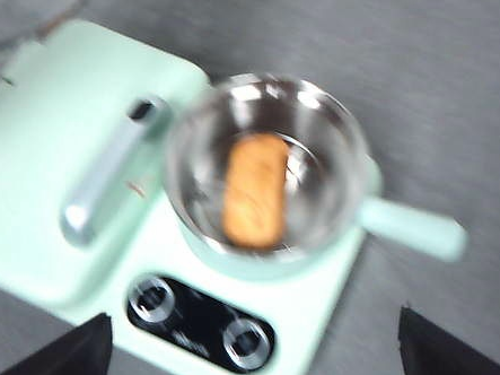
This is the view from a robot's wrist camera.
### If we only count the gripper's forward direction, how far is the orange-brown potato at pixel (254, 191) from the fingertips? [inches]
Approx. 9.9 in.

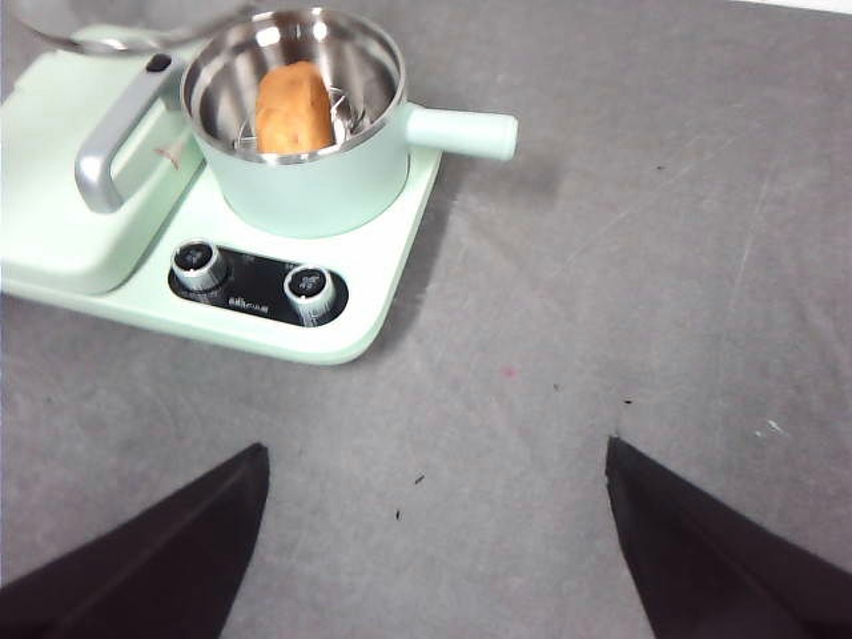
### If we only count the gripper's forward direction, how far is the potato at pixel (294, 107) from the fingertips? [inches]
Approx. 13.1 in.

